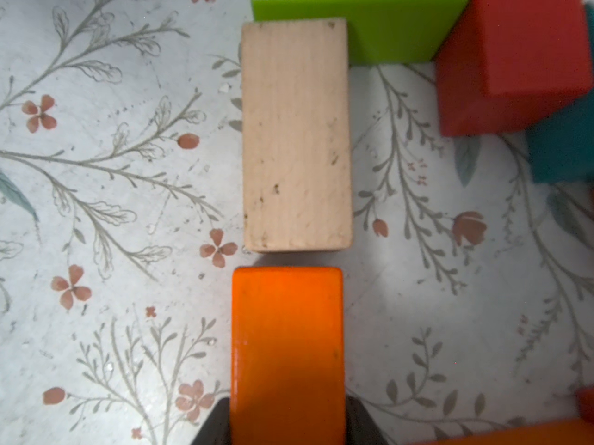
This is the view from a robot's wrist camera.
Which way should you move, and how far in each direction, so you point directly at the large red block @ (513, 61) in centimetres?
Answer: 5.9 to the right, then 9.1 up
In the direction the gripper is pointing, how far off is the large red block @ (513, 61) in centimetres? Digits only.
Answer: 3.3
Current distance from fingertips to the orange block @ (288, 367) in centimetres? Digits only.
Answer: 2.4
